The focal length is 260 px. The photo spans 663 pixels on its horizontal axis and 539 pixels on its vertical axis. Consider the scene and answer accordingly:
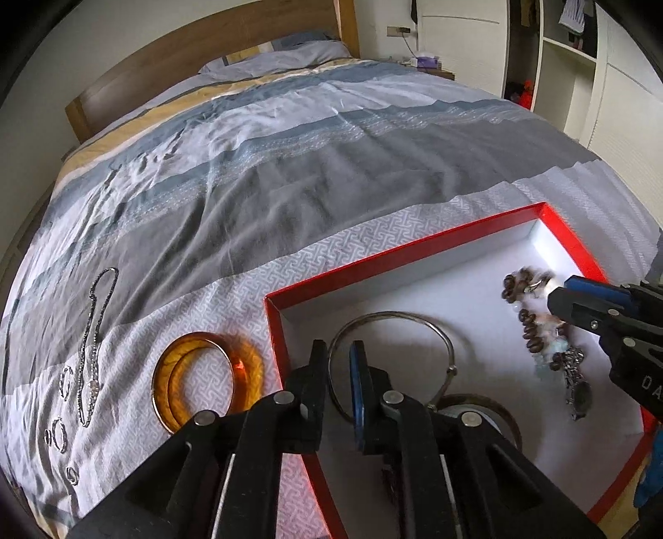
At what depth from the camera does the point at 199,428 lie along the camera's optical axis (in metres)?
0.061

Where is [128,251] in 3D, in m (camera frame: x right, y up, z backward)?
(-0.244, 0.036, -0.223)

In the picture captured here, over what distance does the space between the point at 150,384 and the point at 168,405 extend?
25mm

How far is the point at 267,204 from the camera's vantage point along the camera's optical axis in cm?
22.5

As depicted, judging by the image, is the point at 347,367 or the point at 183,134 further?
the point at 183,134

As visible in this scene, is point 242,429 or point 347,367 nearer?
point 242,429

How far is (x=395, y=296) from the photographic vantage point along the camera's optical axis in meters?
0.152

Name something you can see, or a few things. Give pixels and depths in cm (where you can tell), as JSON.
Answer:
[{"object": "silver bangle", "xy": [394, 319]}, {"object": "amber bangle", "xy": [207, 376]}, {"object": "red box", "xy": [414, 245], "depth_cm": 13.1}, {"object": "bedspread", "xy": [290, 174], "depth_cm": 25.0}, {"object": "chain necklace", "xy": [93, 343]}]

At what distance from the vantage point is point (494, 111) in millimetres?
337

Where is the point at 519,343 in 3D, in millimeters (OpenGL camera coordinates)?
(114, -38, -126)

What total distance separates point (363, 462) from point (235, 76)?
1342mm

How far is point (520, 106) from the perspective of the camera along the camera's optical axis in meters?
0.367

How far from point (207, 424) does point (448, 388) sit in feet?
0.383

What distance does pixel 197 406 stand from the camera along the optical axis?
0.129 m

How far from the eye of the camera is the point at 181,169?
1.071 ft

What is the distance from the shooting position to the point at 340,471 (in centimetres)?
10.2

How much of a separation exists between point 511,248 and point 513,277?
1.19 inches
